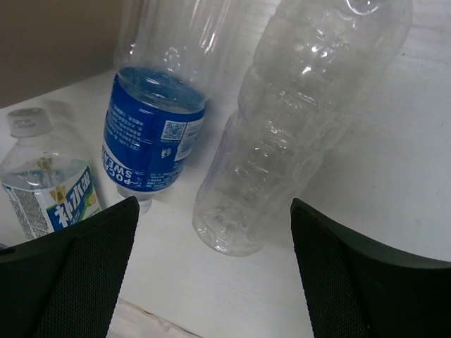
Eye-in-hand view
If the plain bottle located at (323, 51) were pushed directly away from the centre of the photo, which way would it move in the image, left or right? right
Suppose the camera faces due south. Is the plain bottle located at (323, 51) on the west or east side of the blue-capped bottle located at (171, 51)? west
